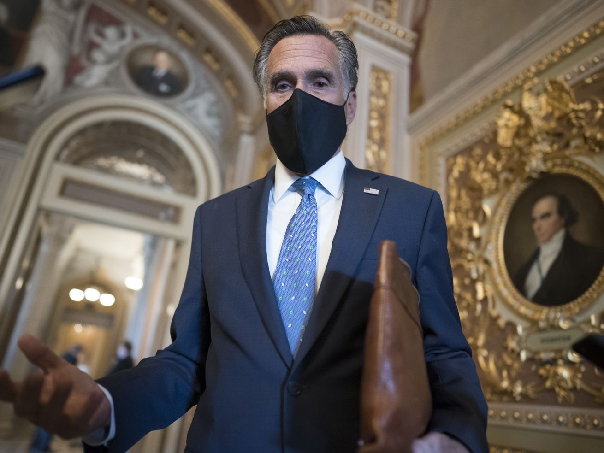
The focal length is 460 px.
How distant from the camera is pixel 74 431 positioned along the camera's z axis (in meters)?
0.73

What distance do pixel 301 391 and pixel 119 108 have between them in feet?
27.0

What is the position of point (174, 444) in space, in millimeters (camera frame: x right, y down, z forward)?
(-1839, 3151, 6703)

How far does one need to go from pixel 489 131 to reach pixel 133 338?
13075 mm

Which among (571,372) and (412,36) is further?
(412,36)

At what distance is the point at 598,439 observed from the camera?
2.30 metres

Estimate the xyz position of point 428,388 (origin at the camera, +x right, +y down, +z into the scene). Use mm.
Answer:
(199, 254, 726)

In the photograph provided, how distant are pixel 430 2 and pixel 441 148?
1.64 m

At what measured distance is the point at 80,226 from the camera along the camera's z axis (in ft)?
46.5

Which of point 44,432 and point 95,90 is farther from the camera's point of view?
point 95,90

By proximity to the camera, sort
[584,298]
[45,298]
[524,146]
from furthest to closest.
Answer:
1. [45,298]
2. [524,146]
3. [584,298]

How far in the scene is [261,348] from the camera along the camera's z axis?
1063 millimetres

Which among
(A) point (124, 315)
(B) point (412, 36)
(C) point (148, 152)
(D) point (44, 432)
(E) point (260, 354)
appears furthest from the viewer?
(A) point (124, 315)

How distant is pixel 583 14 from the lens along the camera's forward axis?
2.92 m

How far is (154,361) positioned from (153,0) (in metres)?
7.83

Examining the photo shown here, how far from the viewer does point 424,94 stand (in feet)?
14.7

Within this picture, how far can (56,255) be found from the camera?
1340 cm

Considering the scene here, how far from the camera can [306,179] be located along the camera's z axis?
129 centimetres

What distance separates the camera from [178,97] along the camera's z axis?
8.48m

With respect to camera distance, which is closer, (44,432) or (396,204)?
(396,204)

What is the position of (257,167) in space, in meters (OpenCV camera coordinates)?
(-0.65, -0.87, 6.86)

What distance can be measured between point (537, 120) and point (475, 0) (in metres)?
1.51

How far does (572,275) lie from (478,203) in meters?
1.01
